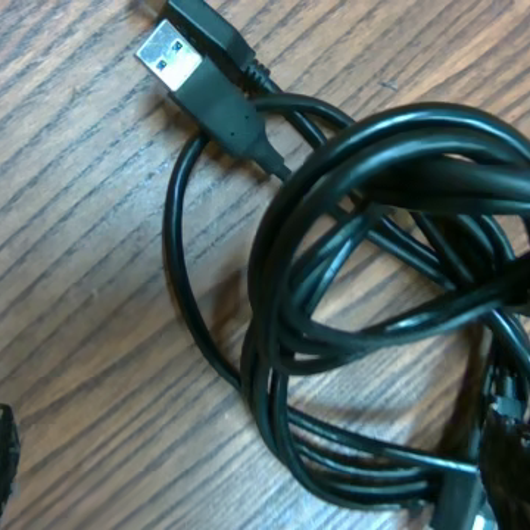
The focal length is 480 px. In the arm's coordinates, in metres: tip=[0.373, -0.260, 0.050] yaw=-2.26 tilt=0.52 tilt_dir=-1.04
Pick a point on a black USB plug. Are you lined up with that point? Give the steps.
Black USB plug: pixel (208, 96)
Going straight down, the gripper lands at: (221, 379)
Error right in the picture: about -0.007 m
Error up in the picture: about 0.078 m
Picture right, in the arm's axes = (cos(yaw), sin(yaw)) = (cos(-2.26), sin(-2.26)) = (-0.636, -0.772)
Picture up, in the arm's axes = (-sin(yaw), cos(yaw)) = (0.772, -0.636)
Move = error right * picture right + error up * picture up = -0.007 * (-0.636, -0.772) + 0.078 * (0.772, -0.636) = (0.065, -0.044) m
Goal = tip + move = (0.373, -0.260) + (0.065, -0.044) = (0.438, -0.304) m
Distance to move = sqrt(0.065^2 + (-0.044)^2) = 0.078 m
Lined up (within 0.02 m)? 0.078 >= 0.02, so no
